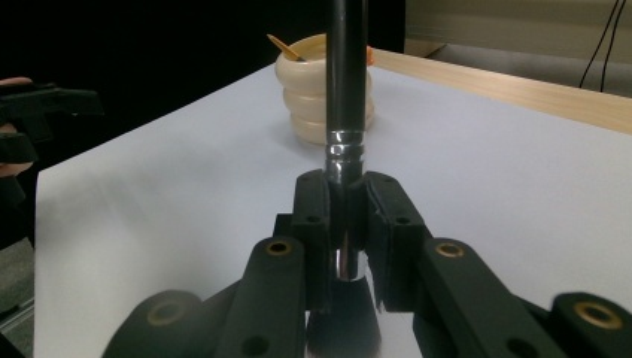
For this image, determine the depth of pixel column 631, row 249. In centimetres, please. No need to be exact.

21 cm

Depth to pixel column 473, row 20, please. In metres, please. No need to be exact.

1.35 m

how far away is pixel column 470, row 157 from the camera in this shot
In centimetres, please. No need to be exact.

31 cm

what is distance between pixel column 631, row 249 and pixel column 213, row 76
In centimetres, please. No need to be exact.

91 cm

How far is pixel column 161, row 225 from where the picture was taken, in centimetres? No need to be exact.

33 cm

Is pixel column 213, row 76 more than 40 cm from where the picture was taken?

yes

